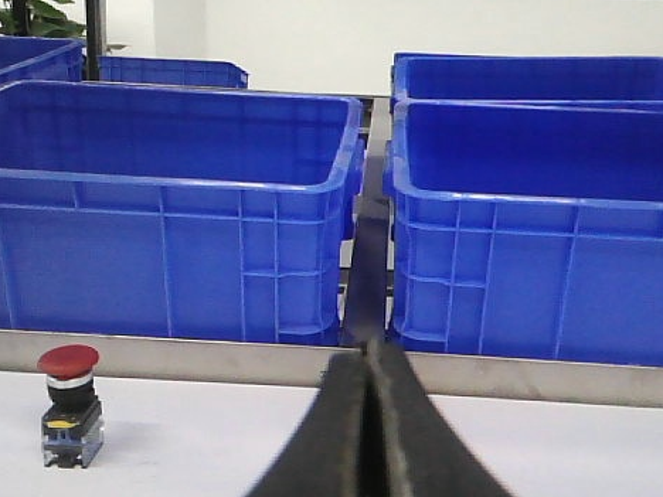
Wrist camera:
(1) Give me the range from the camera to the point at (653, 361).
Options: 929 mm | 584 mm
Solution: 584 mm
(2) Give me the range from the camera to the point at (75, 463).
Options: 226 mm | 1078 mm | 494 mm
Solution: 494 mm
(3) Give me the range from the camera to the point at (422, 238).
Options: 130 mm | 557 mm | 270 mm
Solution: 557 mm
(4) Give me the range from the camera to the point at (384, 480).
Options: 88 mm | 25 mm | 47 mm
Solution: 88 mm
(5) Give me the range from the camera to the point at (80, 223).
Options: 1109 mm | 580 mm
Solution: 580 mm
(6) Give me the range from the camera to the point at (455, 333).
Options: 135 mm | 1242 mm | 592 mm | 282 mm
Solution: 592 mm
